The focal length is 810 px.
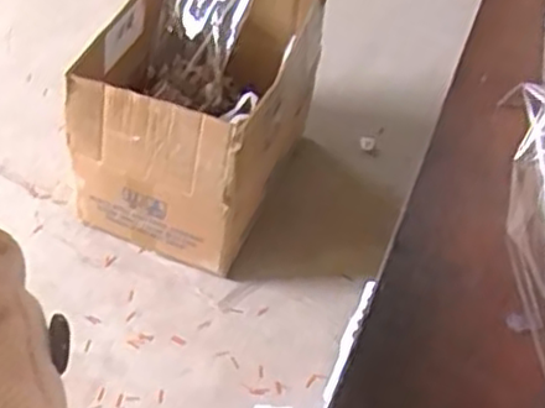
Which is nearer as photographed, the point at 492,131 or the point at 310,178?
the point at 492,131

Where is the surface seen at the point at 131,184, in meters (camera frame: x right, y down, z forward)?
(-0.210, -0.029, 1.186)

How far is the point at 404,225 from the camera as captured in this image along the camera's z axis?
0.45 m

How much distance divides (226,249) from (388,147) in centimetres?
42.6

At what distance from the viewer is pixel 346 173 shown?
148.8cm

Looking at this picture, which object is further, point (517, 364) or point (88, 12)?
point (88, 12)

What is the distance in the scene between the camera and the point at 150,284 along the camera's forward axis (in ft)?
4.14

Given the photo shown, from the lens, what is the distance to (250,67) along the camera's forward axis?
55.09 inches

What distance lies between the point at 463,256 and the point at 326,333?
31.39 inches

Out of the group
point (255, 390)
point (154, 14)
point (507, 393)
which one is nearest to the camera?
point (507, 393)

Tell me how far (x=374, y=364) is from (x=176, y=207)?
2.670 ft

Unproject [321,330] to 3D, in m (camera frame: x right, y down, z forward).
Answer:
(0.072, 0.191, 1.215)

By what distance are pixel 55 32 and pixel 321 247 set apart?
2.377 feet

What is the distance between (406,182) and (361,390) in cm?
108.2

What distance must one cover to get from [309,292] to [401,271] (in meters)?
0.85

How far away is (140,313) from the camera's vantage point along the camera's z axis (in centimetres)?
122.9

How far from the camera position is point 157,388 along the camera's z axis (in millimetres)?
1144

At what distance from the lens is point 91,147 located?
46.10 inches

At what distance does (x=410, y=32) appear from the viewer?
178.3 centimetres

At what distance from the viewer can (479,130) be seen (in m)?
0.51

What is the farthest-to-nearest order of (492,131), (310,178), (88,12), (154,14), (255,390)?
(88,12)
(310,178)
(154,14)
(255,390)
(492,131)

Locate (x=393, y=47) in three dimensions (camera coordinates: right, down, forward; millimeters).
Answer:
(251, -330, 1759)

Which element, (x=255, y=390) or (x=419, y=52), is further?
(x=419, y=52)
